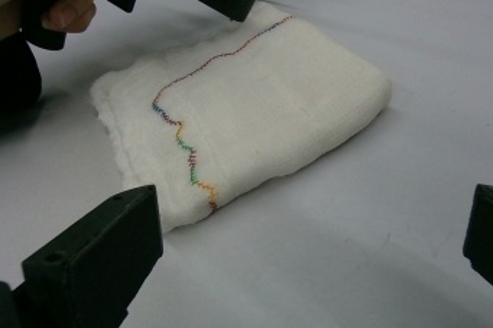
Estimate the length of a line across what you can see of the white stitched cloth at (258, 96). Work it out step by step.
Physical size ≈ 14.6 cm
Endpoints: (117, 164), (351, 53)
Size in the image = sqrt((351 - 117)^2 + (164 - 53)^2) = 259 px
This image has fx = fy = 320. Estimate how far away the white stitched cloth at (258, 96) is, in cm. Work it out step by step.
Distance from the camera = focal length * physical size / size in the image = 320 * 14.6 / 259 = 18.0 cm
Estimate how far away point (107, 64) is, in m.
0.253
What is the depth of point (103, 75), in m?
0.227
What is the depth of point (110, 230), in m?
0.068
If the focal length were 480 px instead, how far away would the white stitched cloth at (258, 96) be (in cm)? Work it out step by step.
Distance from the camera = focal length * physical size / size in the image = 480 * 14.6 / 259 = 27.1 cm
